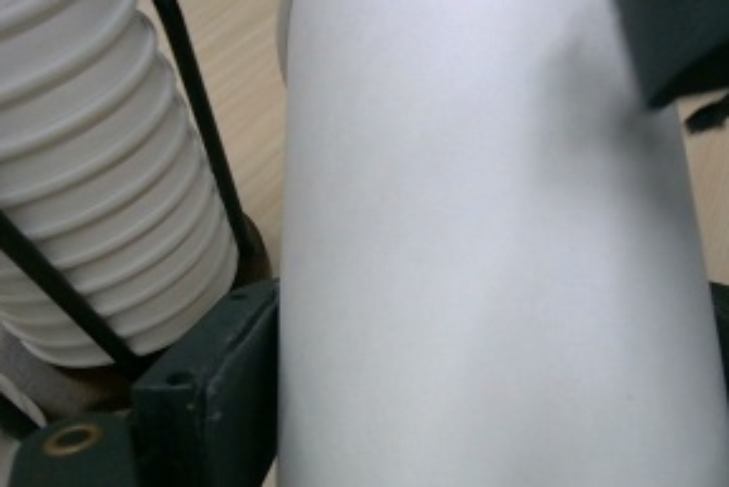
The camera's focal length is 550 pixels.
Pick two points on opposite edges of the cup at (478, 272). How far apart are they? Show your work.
True size ≈ 6.0 cm
Edges: (281, 272), (705, 272)
Size in pixels = 705 − 281 = 424 px
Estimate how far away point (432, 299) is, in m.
0.066
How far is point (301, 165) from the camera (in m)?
0.081
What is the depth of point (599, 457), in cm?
5.9
